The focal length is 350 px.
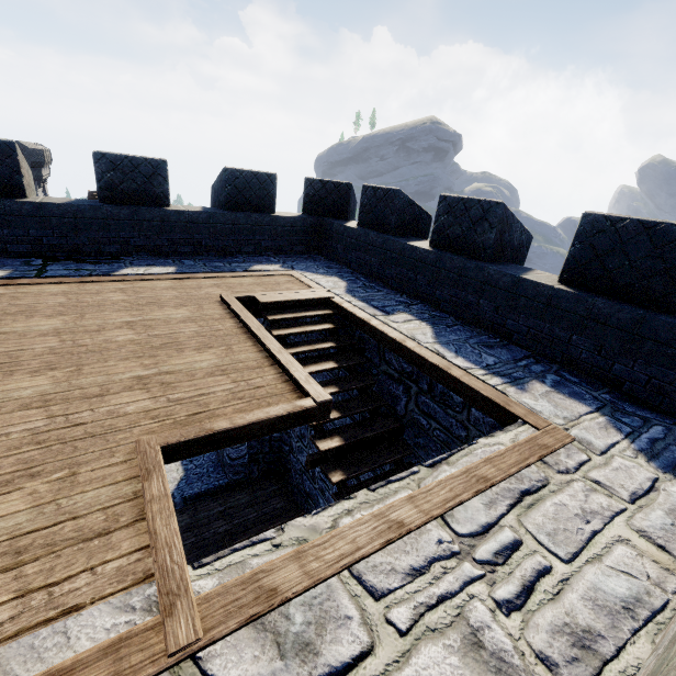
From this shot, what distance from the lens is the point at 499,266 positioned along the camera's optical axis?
229 inches

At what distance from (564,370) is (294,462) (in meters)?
7.16

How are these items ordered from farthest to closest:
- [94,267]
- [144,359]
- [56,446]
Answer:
[94,267], [144,359], [56,446]

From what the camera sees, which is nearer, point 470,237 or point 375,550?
point 375,550

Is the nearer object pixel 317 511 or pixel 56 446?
pixel 317 511

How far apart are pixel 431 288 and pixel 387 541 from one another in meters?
5.26

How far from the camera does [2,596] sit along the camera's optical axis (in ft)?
5.51

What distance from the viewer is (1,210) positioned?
6260 mm

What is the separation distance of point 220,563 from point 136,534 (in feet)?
1.75

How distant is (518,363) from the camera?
485 cm

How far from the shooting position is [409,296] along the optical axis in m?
7.22

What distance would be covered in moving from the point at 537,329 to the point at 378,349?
7.81 feet

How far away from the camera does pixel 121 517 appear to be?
6.95 ft

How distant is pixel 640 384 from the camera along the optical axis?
421 cm

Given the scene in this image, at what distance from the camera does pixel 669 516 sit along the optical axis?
105 inches

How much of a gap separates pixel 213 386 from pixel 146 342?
51.0 inches

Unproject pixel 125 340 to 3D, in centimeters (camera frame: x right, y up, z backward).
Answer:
(-252, -3, -413)

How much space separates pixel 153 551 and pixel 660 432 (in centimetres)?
471

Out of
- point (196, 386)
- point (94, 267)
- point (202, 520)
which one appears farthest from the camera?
point (202, 520)

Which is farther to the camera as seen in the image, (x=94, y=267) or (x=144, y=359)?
(x=94, y=267)

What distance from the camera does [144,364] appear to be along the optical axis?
12.1ft

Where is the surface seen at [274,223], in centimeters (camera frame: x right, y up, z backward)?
(-164, 298, -906)

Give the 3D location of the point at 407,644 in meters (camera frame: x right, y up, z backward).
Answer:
(0.34, -1.48, -1.71)
